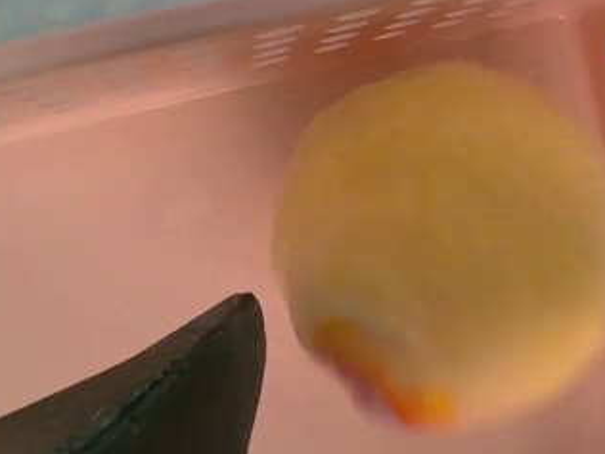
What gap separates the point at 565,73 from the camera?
226mm

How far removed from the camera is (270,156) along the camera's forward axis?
0.732 feet

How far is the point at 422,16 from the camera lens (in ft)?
0.581

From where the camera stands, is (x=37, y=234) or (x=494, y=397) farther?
(x=37, y=234)

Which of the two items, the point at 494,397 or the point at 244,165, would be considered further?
the point at 244,165

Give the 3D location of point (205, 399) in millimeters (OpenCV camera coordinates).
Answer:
(-13, 24, 121)

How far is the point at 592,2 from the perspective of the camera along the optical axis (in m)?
0.207

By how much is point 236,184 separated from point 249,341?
0.087 meters

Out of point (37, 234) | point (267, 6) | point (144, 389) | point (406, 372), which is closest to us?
point (144, 389)

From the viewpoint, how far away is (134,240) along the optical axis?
223 mm

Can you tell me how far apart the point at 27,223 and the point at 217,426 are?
4.42 inches

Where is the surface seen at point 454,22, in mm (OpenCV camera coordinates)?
(38, -51, 201)

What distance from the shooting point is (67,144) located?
21.9cm

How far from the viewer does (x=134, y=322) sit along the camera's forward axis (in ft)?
0.740

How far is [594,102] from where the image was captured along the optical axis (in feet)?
0.737

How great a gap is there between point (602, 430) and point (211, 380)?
0.528 feet

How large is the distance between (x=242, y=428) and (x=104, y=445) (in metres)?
0.051

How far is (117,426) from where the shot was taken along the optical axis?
0.095m

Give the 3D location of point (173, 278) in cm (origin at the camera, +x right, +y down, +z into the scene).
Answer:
(-3.2, 1.3, 22.5)

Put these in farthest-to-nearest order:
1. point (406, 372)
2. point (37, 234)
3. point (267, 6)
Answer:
point (37, 234), point (406, 372), point (267, 6)

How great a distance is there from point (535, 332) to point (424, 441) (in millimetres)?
68

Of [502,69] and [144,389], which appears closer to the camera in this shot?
[144,389]

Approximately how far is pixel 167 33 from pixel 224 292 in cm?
9.8
